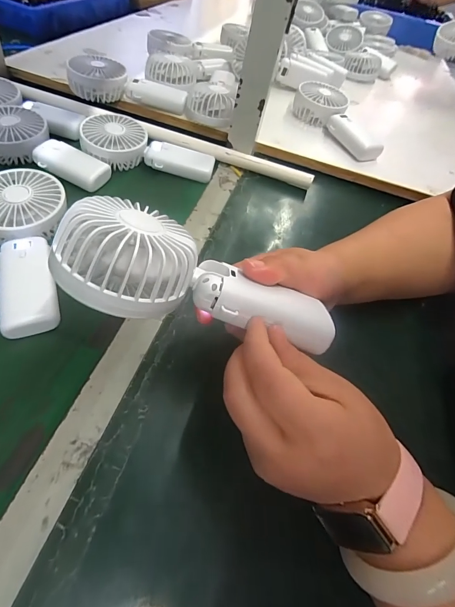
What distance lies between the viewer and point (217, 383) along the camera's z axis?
0.959ft

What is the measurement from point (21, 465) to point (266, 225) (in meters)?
0.321

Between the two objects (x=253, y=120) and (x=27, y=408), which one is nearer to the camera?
(x=27, y=408)

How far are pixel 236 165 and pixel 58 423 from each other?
0.368 metres

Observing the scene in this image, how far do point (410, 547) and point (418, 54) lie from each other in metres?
1.157

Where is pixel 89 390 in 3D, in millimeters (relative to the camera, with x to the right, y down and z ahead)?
(-107, 60, 270)

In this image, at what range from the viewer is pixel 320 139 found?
509 mm

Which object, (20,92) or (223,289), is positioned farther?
(20,92)

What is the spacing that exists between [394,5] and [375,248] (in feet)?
3.664

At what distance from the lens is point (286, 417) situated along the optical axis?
187mm

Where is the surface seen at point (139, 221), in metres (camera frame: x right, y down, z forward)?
(-0.056, -0.054, 0.201)

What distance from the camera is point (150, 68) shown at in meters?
0.474

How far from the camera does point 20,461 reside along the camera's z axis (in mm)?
245

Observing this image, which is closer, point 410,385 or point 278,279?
point 278,279

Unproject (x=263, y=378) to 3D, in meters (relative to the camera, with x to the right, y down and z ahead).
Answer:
(0.017, 0.034, 0.185)

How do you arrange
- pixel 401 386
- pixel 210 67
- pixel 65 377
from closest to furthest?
pixel 65 377
pixel 401 386
pixel 210 67

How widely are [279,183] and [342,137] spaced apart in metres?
0.136

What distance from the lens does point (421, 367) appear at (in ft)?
1.100

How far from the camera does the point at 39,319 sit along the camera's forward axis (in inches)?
10.73

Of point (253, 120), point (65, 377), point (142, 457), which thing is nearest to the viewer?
point (142, 457)

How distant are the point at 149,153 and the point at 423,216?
331 millimetres

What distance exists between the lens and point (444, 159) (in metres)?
0.535

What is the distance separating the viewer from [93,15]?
0.674 metres
